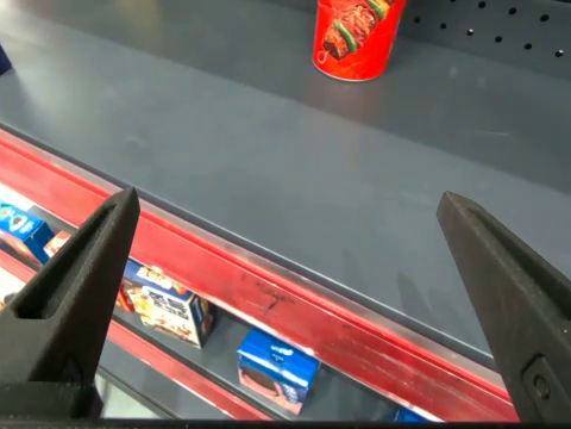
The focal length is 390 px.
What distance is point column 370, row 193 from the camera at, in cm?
~28.9 centimeters
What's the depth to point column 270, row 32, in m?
~0.412 meters
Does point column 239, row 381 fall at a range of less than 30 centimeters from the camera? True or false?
false
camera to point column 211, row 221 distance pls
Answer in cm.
~26.1 centimeters
